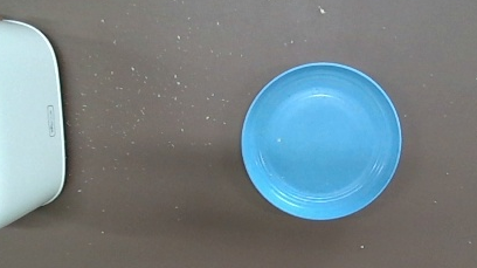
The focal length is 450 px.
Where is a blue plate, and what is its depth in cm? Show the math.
Location: (320, 141)
Edges: (265, 198), (378, 85)
Apparent size = √((378 - 265)² + (198 - 85)²) = 160 px
Actual size ≈ 19.7 cm
Distance = focal length · actual size / apparent size = 450 · 19.7 / 160 = 55.4 cm
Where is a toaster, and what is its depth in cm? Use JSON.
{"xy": [6, 126], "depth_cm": 44.9}
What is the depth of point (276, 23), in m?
0.55
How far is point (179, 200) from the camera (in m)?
0.60
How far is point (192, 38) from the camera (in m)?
0.56
